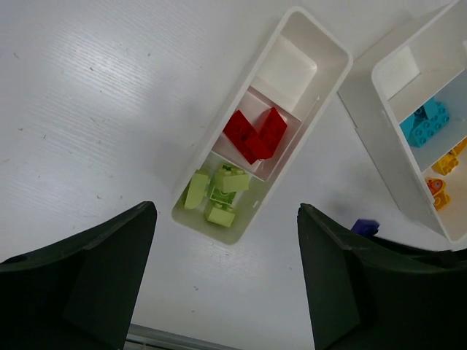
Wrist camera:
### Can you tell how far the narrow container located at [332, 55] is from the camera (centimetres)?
33.3 centimeters

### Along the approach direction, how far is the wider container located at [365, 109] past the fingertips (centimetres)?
21.1 centimeters

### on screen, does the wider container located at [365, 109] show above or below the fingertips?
Above

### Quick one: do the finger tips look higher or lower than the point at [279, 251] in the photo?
Higher

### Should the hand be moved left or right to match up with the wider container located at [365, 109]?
Right

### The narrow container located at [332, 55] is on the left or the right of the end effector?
Right

